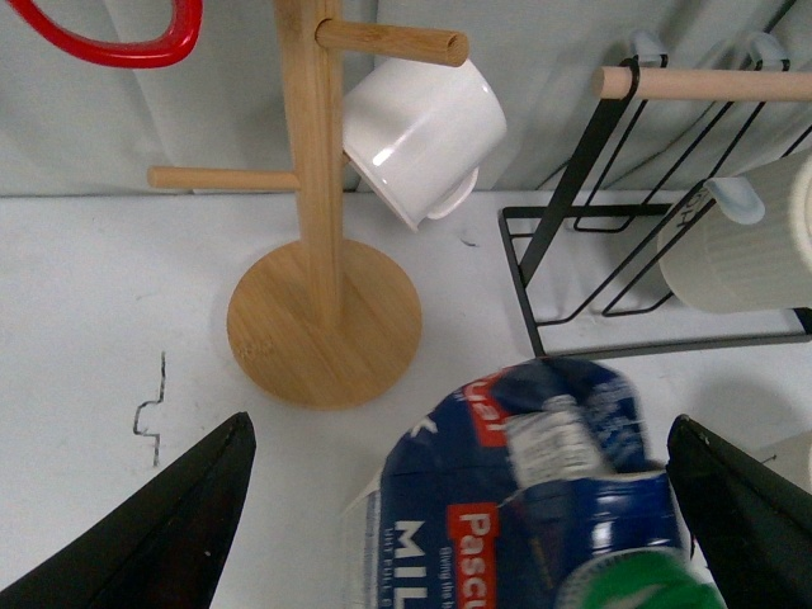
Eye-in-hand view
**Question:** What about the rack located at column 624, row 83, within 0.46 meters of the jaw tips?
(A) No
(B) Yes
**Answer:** (B) Yes

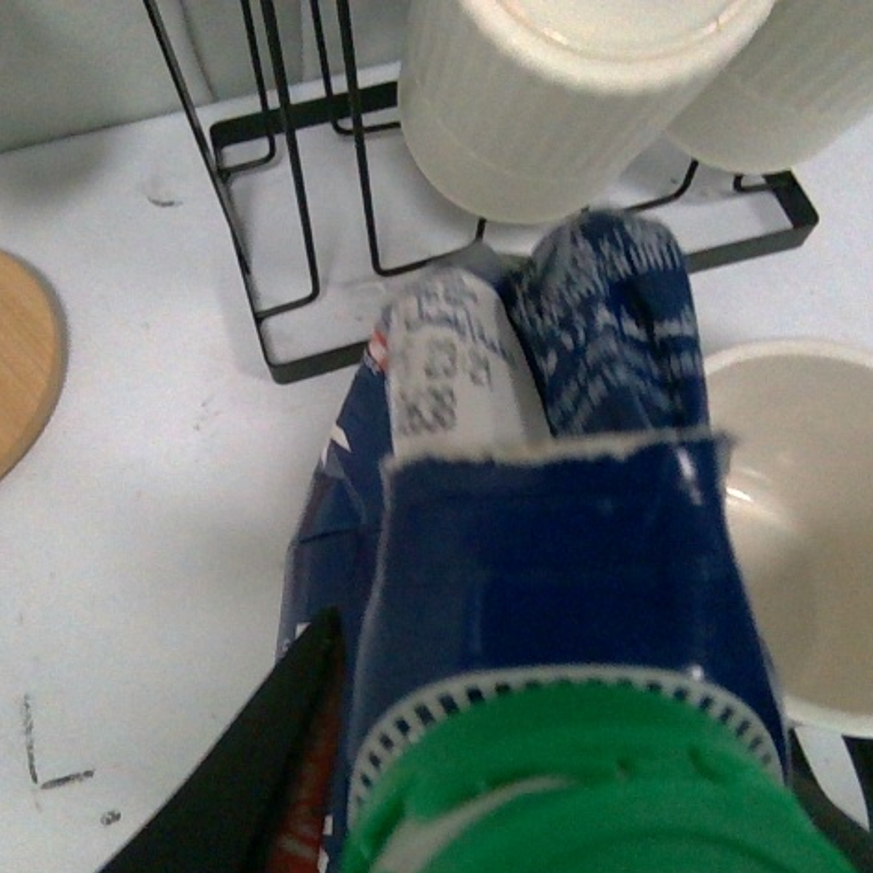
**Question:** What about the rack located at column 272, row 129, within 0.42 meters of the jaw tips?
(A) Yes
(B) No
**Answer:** (A) Yes

